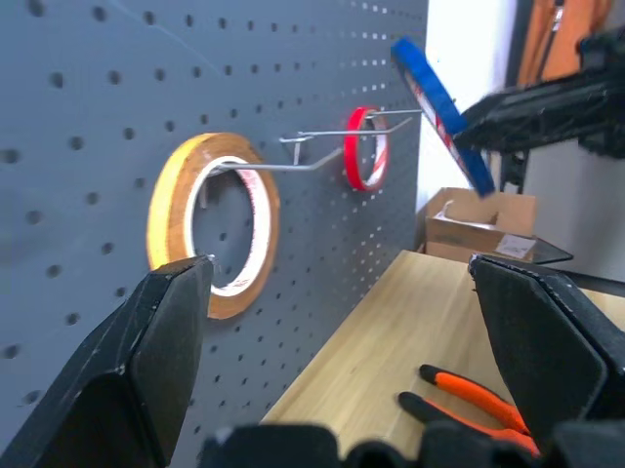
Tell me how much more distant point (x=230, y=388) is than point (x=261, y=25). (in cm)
Roughly 4.9 centimetres farther from the camera.
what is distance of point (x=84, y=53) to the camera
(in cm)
Somewhere near 16.5 centimetres.
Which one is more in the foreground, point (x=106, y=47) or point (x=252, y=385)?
Pretty sure it's point (x=106, y=47).
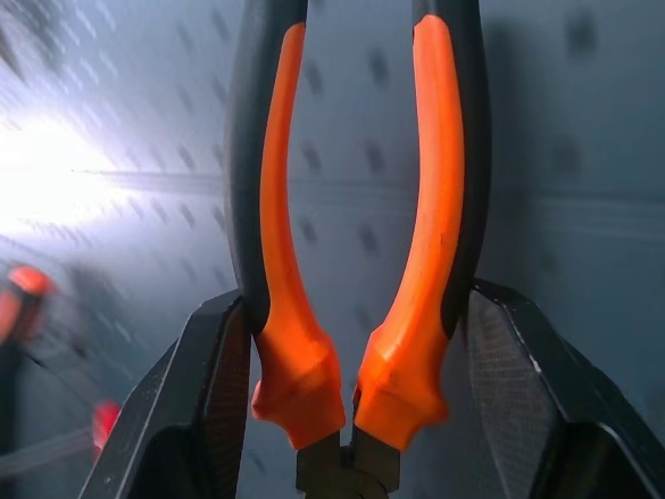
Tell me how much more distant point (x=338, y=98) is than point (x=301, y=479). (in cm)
Roughly 4.9 centimetres farther from the camera.
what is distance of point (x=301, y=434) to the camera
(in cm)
Somewhere near 8.9 centimetres.
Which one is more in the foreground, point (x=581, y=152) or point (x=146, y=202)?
Pretty sure it's point (x=581, y=152).
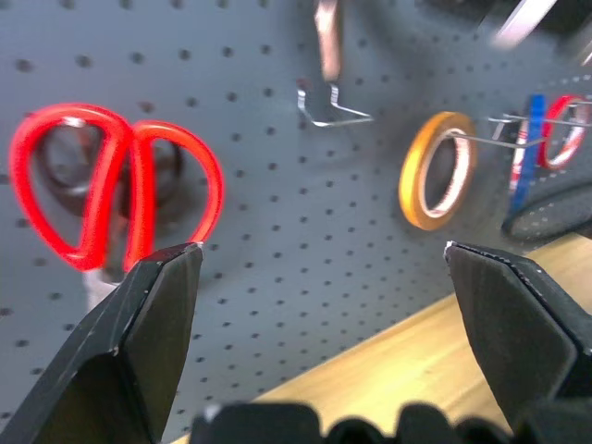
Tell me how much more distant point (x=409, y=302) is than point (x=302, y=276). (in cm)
Roughly 11.1 centimetres farther from the camera.
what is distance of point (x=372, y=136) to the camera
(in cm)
Somewhere near 29.7 centimetres.
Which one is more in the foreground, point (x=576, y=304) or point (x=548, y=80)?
Pretty sure it's point (x=576, y=304).
